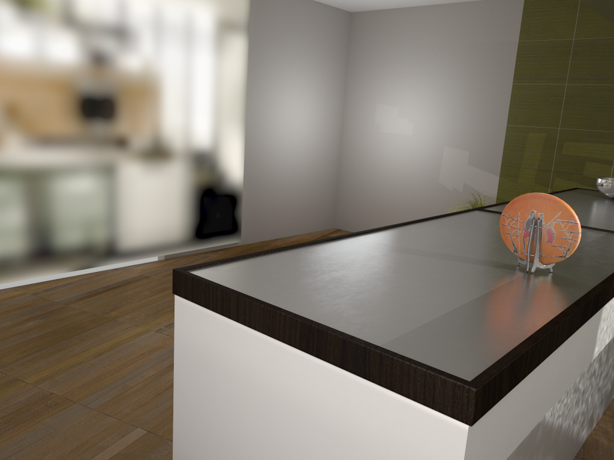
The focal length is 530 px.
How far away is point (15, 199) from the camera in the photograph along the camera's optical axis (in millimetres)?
4048

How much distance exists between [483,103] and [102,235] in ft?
13.3

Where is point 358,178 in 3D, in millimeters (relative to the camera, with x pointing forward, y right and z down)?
(6843, 660, -660)

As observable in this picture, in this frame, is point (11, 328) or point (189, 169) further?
point (189, 169)

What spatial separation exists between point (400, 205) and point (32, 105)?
4098 millimetres

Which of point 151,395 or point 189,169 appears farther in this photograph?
point 189,169

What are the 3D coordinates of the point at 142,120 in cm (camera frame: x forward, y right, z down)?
(472, -146, -97)

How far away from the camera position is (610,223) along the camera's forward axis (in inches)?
81.4

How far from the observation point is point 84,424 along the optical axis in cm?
246

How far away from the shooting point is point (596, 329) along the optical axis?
4.03 feet

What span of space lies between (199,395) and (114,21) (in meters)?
4.09

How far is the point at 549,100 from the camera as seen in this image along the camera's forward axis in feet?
17.1

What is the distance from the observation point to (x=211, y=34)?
16.7 ft

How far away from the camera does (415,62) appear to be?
6122 mm

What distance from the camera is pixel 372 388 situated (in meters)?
0.80

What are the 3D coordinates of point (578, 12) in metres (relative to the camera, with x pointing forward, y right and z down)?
(4.96, 2.54, -2.03)

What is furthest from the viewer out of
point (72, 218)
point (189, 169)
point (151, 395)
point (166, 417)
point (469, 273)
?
point (189, 169)

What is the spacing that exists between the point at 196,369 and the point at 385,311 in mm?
418

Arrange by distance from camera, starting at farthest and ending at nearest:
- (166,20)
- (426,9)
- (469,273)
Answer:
(426,9)
(166,20)
(469,273)

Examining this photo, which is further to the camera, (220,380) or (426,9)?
(426,9)

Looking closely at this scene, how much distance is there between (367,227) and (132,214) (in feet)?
10.2

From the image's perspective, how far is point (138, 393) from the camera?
2.75 metres

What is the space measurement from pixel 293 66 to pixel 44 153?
2.96 m
